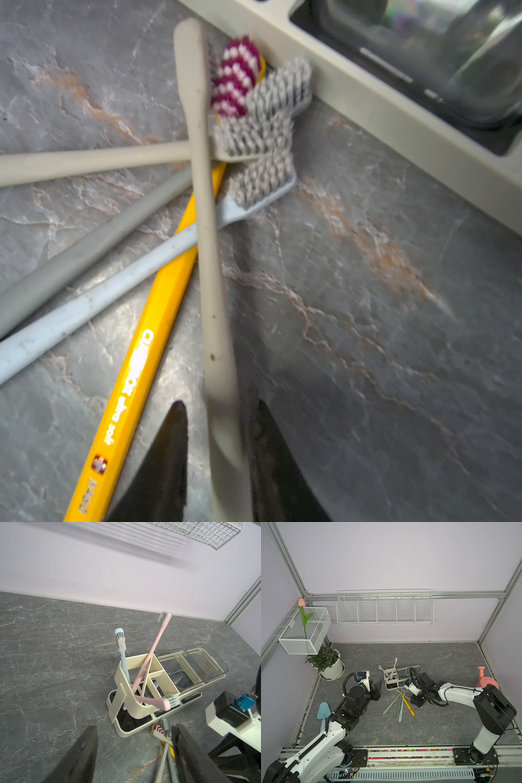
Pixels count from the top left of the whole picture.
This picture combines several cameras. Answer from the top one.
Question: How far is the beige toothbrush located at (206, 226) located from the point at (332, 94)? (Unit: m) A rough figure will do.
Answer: roughly 0.06 metres

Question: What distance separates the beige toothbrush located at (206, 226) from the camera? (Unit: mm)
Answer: Looks like 92 millimetres.

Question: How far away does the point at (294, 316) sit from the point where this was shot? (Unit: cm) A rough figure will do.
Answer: Its depth is about 11 centimetres.

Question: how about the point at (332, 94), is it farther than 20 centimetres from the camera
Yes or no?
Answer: no

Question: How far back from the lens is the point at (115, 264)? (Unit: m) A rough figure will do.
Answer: Somewhere near 0.11 metres.

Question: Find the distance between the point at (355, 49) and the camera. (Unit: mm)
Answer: It's about 89 millimetres away.

